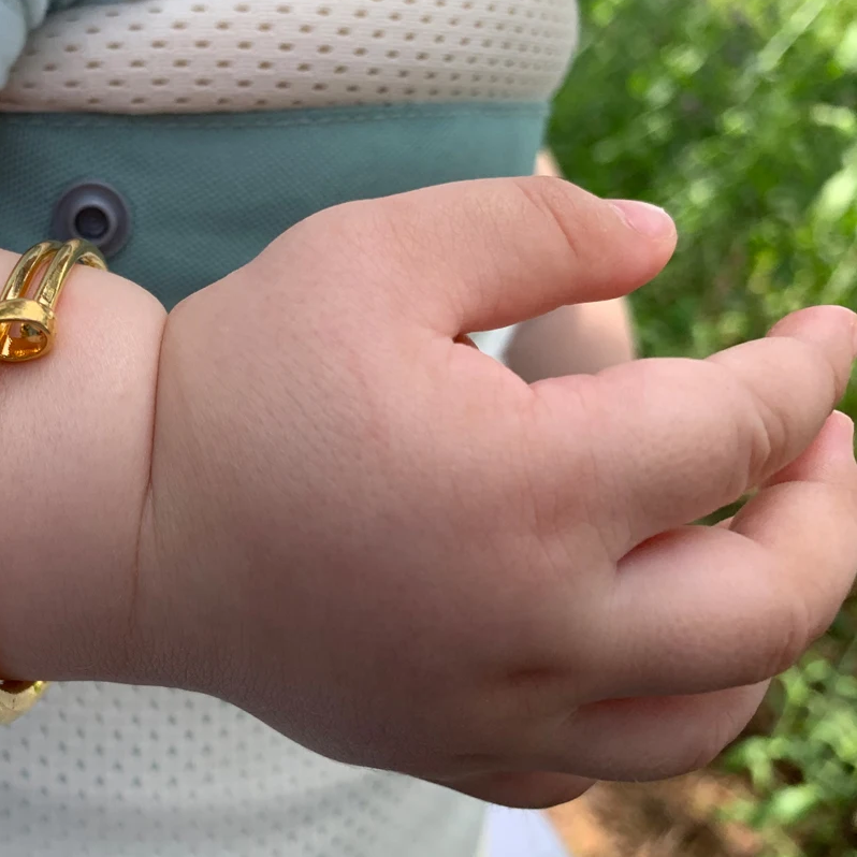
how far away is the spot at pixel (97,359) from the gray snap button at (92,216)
My estimate is 0.04 meters.
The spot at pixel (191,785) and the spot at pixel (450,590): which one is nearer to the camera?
The spot at pixel (450,590) is nearer the lens.
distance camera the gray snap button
The gray snap button sits about 0.20 meters away.
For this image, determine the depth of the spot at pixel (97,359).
Its depth is about 0.17 meters.
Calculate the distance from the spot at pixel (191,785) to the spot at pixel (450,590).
Roughly 0.08 meters.
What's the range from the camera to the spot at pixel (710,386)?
0.16 meters.
